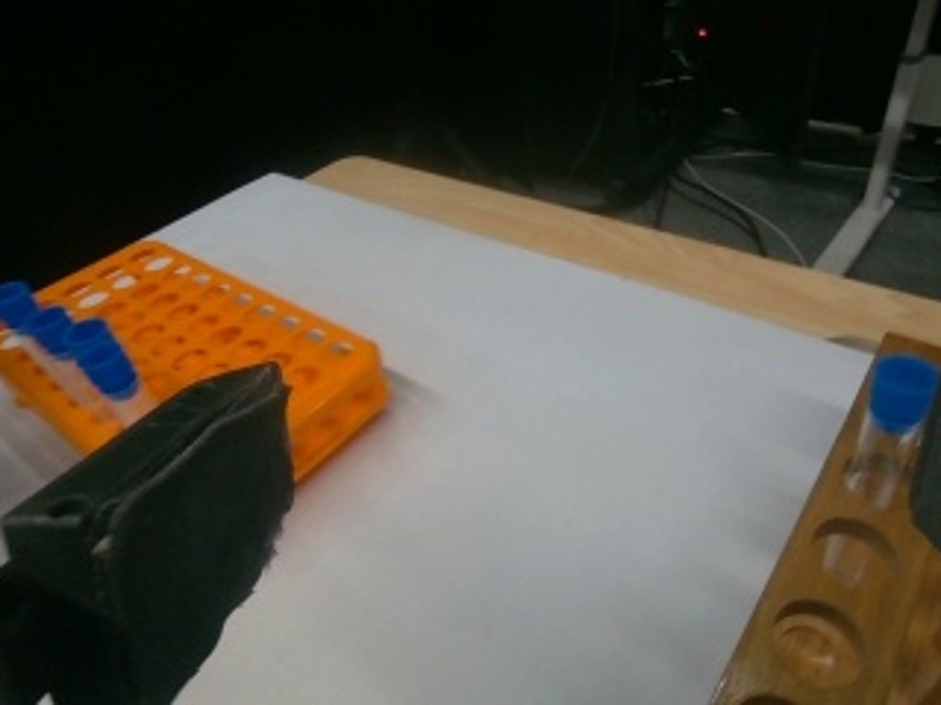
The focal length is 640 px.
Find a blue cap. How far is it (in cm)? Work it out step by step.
Pixel: (904, 374)
Edges: (905, 356), (905, 430)
Size in pixels = 430 - 356 = 74 px
Physical size ~ 2.1 cm
Depth = focal length * physical size / size in pixels = 640 * 2.1 / 74 = 18.2 cm
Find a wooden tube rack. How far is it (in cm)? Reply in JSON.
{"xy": [871, 630], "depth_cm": 16.3}
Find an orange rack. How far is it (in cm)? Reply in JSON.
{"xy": [198, 324], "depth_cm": 36.5}
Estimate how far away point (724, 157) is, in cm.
196.1
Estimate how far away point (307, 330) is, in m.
0.351
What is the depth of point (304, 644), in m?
0.263
